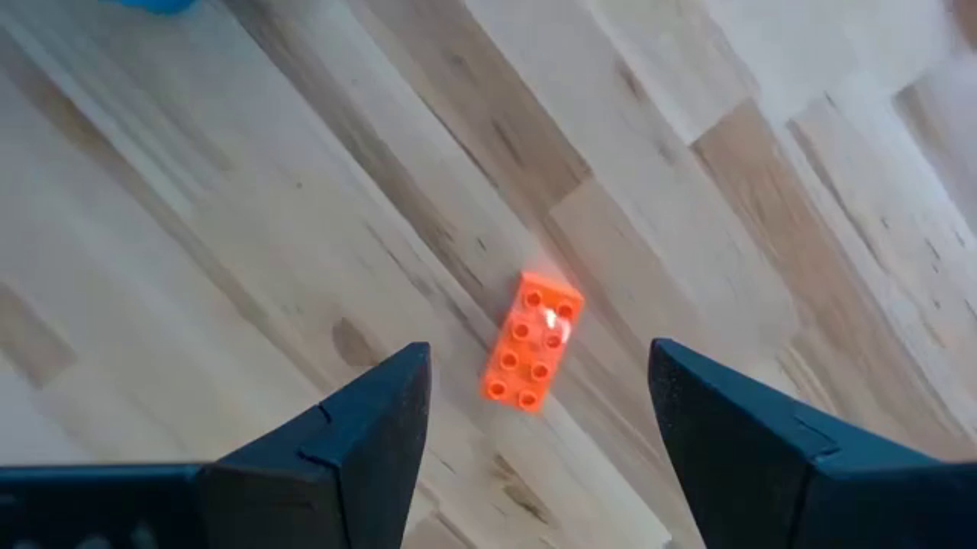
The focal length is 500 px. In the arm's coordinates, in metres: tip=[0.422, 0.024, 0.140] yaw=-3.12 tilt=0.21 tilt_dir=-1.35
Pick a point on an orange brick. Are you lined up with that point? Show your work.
Orange brick: at (544, 313)
Going straight down, the gripper lands at: (532, 268)
Error right in the picture ≈ 0.006 m
Error up in the picture ≈ -0.019 m
Picture right, in the arm's axes = (cos(yaw), sin(yaw)) = (cos(-3.12), sin(-3.12)) = (-1.000, -0.022)
Picture up, in the arm's axes = (-sin(yaw), cos(yaw)) = (0.022, -1.000)
Move = error right × picture right + error up × picture up = 0.006 × (-1.000, -0.022) + (-0.019) × (0.022, -1.000) = (-0.006, 0.019) m
New position = tip + move = (0.422, 0.024) + (-0.006, 0.019) = (0.416, 0.043) m
Length of the move = √((-0.006)² + 0.019²) = 0.01992 m
Lined up (within 0.02 m)? 0.01992 < 0.02, so yes
